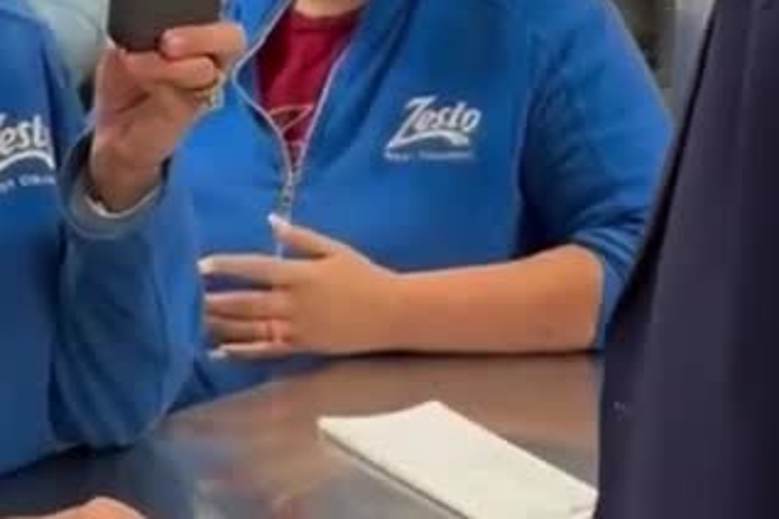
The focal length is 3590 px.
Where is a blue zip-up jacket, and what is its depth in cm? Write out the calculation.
Pixel: (439, 123)
Edge pixels: (180, 177), (645, 74)
Span in the image = √((645 − 180)² + (177 − 74)²) = 476 px
Physical span ≈ 35.8 cm
Depth = focal length × physical span ÷ span in the image = 3590 × 35.8 ÷ 476 = 270.0 cm
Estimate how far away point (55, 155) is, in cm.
224.8
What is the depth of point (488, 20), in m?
2.716
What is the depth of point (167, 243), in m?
2.272
